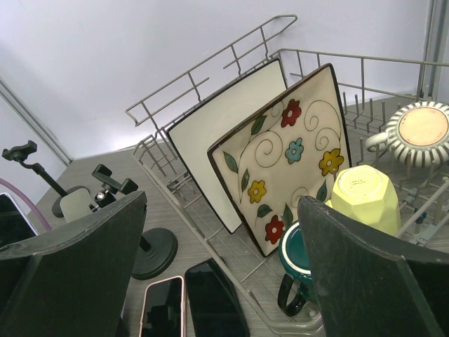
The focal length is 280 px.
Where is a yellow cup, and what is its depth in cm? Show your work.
Position in the image: (363, 196)
Edges: (336, 181), (399, 208)
Size in the image = sqrt((399 - 336)^2 + (208 - 181)^2) = 69 px
True size: about 7.7 cm
Distance from the camera = focal length * true size / size in the image = 280 * 7.7 / 69 = 31.2 cm
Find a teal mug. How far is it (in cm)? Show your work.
Position in the image: (292, 250)
Edges: (283, 234), (299, 311)
Size in the image = sqrt((299 - 283)^2 + (311 - 234)^2) = 79 px
True size: about 9.8 cm
Distance from the camera = focal length * true size / size in the image = 280 * 9.8 / 79 = 34.7 cm
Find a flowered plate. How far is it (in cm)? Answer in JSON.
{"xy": [279, 157], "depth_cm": 37.3}
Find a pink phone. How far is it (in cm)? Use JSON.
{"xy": [163, 319], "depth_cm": 43.1}
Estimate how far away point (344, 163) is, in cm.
44.6
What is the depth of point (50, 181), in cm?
74.5
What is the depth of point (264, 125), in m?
0.339
